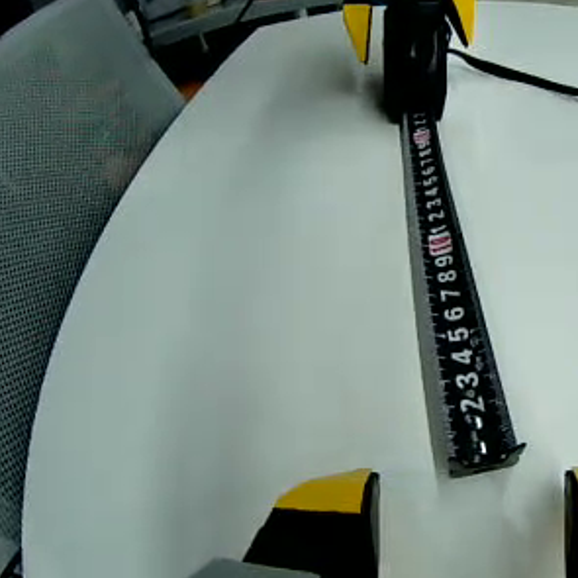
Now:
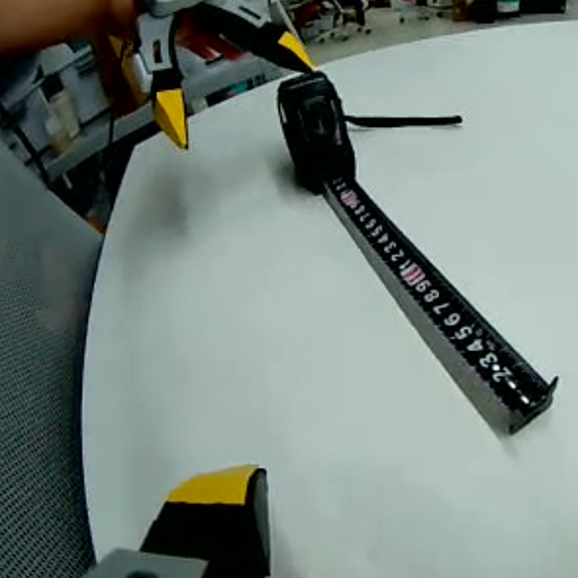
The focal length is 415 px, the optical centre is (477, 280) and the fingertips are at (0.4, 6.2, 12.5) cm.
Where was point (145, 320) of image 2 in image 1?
[183, 202]
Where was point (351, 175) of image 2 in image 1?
[436, 113]
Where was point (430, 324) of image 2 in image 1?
[427, 311]
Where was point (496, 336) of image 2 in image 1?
[490, 354]
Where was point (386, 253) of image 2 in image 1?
[426, 210]
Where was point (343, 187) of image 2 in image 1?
[422, 123]
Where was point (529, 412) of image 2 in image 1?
[479, 467]
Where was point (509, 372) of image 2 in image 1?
[482, 405]
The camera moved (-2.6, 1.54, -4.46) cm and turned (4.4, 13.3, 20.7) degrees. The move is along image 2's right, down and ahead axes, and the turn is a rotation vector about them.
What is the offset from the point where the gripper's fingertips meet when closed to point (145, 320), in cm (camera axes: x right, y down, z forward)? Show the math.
In image 1: (183, 202)
Lens distortion: noticeable, but triangulation still works here
Corrected for the turn = (183, 202) rotated by (-4.4, -13.3, -20.7) degrees = (3, 373)
Disparity in x = 3 - 145 = -142 px
Pixels from centre = 3 - 477 = -474 px
Depth = (focal length * move right - pixels from centre * move ahead) / disparity = (415 * (-2.6) - (-474) * (-4.46)) / (-142) = (-1079 - 2114.04) / (-142) = -3193.04 / (-142) = 22.5 cm
Right of the camera: about -23.7 cm
Down from the camera: about 2.9 cm
Offset = (right, down, depth) - fingertips = (-23.7, 2.9, 22.5) - (0.4, 6.2, 12.5) = (-24.1, -3.3, 10.0) cm
Is that point where the fingertips would close? no
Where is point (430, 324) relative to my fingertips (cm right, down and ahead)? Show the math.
In image 1: (427, 311)
Lens distortion: small
Corrected for the turn = (427, 311) rotated by (-4.4, -13.3, -20.7) degrees = (347, 380)
Disparity in x = 347 - 430 = -83 px
Pixels from centre = 347 - 477 = -130 px
Depth = (focal length * move right - pixels from centre * move ahead) / disparity = (415 * (-2.6) - (-130) * (-4.46)) / (-83) = (-1079 - 579.8) / (-83) = -1658.8 / (-83) = 20.0 cm
Right of the camera = (x - centre x) * depth / focal length = (430 - 477) * 20.0 / 415 = -2.3 cm
Down from the camera = (y - centre y) * depth / focal length = (324 - 280) * 20.0 / 415 = 2.1 cm
Offset = (right, down, depth) - fingertips = (-2.3, 2.1, 20.0) - (0.4, 6.2, 12.5) = (-2.7, -4.1, 7.5) cm
Is that point where the fingertips would close? no
